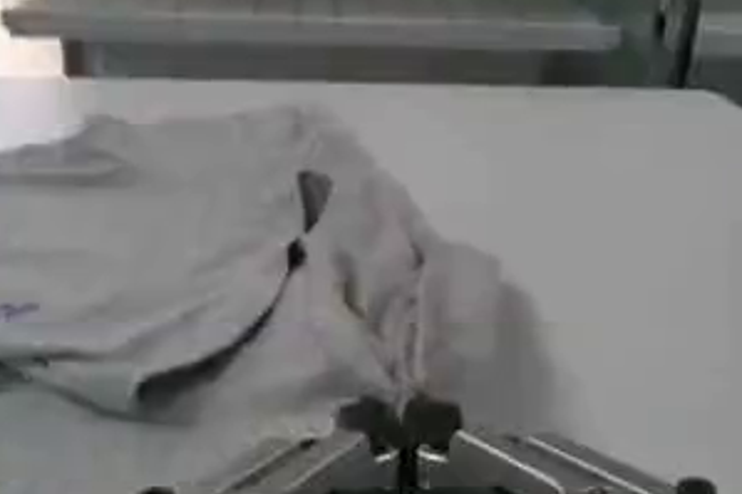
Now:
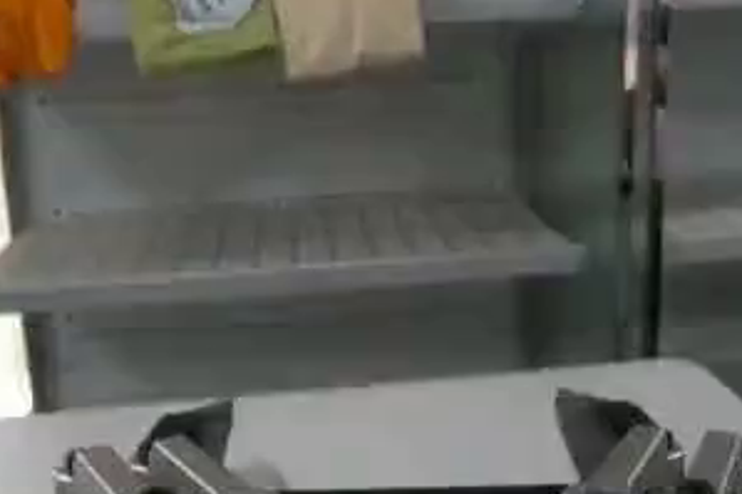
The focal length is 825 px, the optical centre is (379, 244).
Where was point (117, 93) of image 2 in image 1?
out of view
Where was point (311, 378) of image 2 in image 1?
hidden
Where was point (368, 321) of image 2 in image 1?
hidden
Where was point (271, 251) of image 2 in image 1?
[314, 6]
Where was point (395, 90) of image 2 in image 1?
out of view
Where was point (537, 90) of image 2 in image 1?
out of view
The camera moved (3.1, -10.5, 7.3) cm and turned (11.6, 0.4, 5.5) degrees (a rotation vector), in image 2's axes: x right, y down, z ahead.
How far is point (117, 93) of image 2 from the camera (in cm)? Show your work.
Match in image 1: out of view, so can't triangulate
Depth by eye ≈ 145.4 cm
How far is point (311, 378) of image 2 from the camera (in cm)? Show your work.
Match in image 1: hidden, so can't triangulate
Depth by eye ≈ 158.6 cm
